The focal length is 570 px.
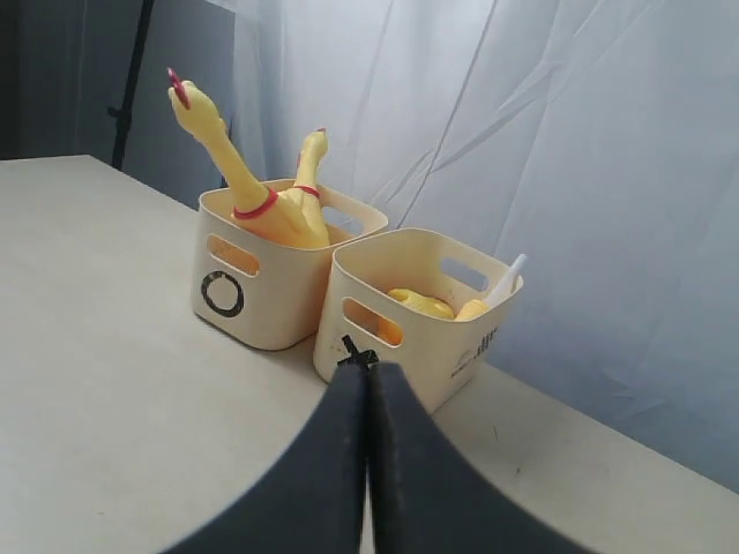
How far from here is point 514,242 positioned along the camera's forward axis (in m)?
0.87

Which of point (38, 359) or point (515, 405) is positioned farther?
point (515, 405)

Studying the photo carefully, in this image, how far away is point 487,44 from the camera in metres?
0.83

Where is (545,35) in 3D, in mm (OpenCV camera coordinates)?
(244, -299, 788)

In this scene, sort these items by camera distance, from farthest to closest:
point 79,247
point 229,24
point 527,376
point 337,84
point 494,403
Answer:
1. point 229,24
2. point 337,84
3. point 527,376
4. point 79,247
5. point 494,403

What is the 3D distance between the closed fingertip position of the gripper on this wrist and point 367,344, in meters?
0.48

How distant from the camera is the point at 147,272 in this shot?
0.77m

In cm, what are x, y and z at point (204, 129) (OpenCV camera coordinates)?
(-16.0, -12.0, 55.9)

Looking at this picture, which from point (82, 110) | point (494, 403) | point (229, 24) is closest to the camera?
point (494, 403)

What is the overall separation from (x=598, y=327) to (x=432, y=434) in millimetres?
803

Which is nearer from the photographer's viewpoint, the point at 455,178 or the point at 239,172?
the point at 239,172

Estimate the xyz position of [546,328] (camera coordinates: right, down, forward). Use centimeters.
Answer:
(27.0, 11.5, 86.3)

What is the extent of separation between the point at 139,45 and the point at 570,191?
890 millimetres

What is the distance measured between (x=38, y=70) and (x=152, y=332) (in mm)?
1577

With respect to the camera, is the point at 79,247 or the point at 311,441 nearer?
the point at 311,441

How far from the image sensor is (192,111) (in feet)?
1.79

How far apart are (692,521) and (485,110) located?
0.58 m

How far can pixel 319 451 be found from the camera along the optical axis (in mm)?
82

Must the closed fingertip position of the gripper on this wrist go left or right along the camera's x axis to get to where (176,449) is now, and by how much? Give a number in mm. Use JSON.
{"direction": "left", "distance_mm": 168}

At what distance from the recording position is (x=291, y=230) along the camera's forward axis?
25.68 inches

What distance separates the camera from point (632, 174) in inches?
29.81

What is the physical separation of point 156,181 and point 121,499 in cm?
124.3

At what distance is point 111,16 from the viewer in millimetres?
1591

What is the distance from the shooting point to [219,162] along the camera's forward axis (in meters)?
0.59

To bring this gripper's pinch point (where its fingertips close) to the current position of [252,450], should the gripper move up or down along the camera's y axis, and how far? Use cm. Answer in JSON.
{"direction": "down", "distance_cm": 15.0}

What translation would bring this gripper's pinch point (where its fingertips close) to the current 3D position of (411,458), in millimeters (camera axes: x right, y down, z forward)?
(7, -3, -40)

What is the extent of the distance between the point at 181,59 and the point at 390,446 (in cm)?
142.5
